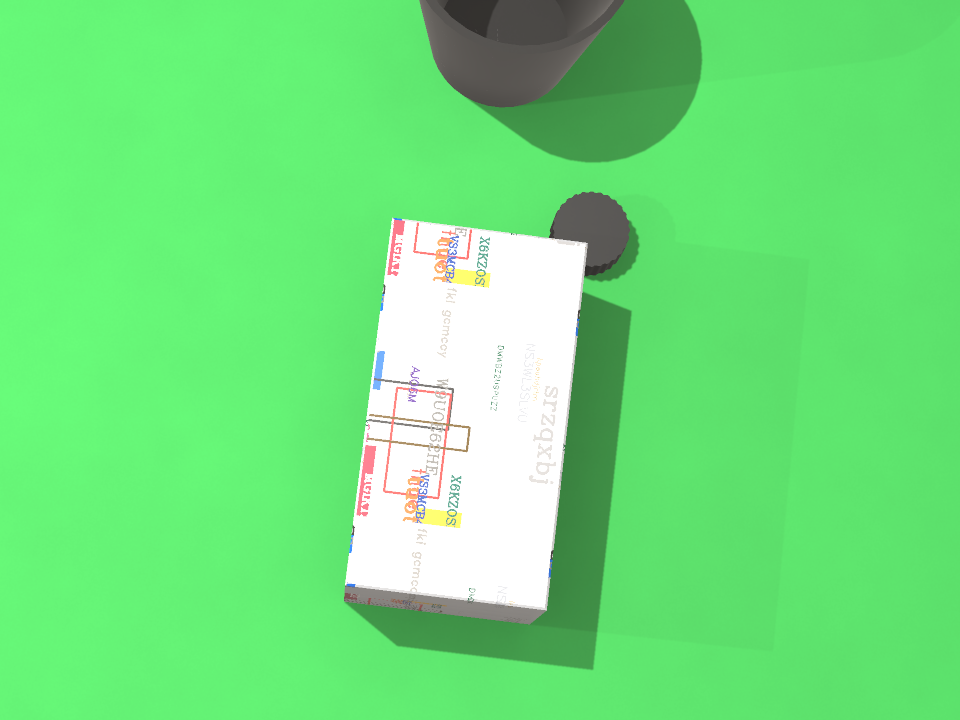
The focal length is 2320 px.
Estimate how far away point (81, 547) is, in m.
0.82
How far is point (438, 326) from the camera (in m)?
0.78
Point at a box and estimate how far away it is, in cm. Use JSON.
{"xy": [466, 422], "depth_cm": 77.1}
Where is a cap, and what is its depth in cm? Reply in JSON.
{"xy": [593, 228], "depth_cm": 84.1}
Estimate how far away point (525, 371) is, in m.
0.78
